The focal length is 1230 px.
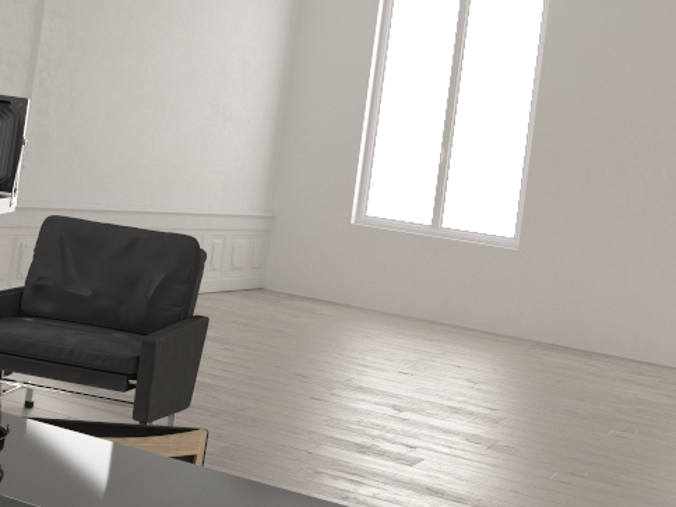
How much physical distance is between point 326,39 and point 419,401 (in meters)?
5.91

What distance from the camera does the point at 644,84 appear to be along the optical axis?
38.5 ft

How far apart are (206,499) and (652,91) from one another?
10.5m

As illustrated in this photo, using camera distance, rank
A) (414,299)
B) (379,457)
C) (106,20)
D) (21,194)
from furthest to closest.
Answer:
1. (414,299)
2. (106,20)
3. (21,194)
4. (379,457)

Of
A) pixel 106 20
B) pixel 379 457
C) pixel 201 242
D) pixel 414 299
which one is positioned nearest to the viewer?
pixel 379 457

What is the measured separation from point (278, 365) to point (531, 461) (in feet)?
7.52

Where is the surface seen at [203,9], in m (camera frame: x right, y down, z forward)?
(-1.23, -2.24, 11.13)

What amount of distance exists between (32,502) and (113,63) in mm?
8558

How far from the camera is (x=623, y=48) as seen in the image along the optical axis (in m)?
11.8

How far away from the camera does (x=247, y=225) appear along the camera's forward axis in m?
12.6

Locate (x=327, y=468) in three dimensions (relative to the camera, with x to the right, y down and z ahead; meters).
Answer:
(-0.06, 0.98, 5.88)

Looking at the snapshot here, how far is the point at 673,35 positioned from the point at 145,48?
4923 millimetres

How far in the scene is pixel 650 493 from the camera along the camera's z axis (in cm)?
643

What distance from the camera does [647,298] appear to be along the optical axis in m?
11.8

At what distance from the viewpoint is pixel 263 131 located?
12.7 metres

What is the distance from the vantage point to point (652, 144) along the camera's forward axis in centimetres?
1174

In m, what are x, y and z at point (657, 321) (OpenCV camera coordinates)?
(2.89, 0.60, 11.76)

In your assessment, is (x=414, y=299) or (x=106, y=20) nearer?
(x=106, y=20)

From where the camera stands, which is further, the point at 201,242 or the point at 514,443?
the point at 201,242

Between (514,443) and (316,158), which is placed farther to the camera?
(316,158)

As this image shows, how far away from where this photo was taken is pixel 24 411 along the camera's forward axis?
6043 mm

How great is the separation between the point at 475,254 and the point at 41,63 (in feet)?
16.7

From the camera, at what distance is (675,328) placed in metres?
11.7
